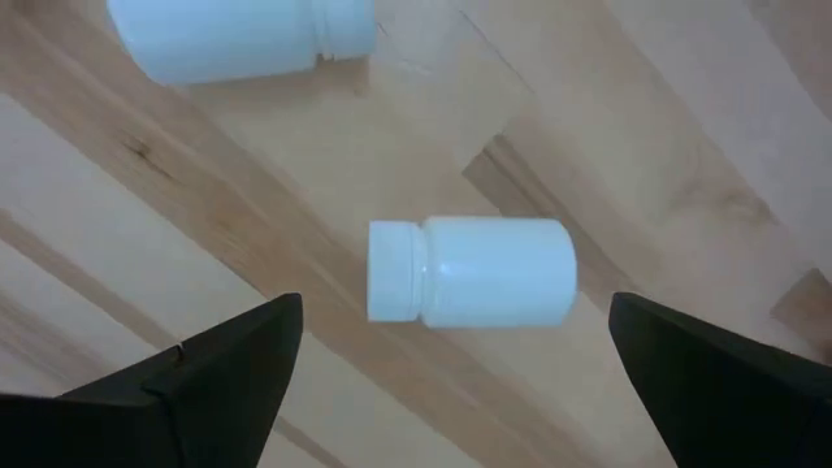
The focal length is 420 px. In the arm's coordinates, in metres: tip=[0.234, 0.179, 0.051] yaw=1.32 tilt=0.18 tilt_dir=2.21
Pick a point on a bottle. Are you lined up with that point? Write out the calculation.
Bottle: pixel (463, 272)
Where the gripper would land: (441, 275)
Error right in the picture ≈ 0.007 m
Error up in the picture ≈ 0.000 m
Picture right, in the arm's axes = (cos(yaw), sin(yaw)) = (cos(1.32), sin(1.32)) = (0.248, 0.969)
Picture up, in the arm's axes = (-sin(yaw), cos(yaw)) = (-0.969, 0.248)
Move = error right × picture right + error up × picture up = 0.007 × (0.248, 0.969) + 0.000 × (-0.969, 0.248) = (0.002, 0.007) m
Goal = tip + move = (0.234, 0.179) + (0.002, 0.007) = (0.236, 0.186) m
Distance to move = √(0.002² + 0.007²) = 0.007 m
Lined up (within 0.02 m)? 0.007 < 0.02, so yes
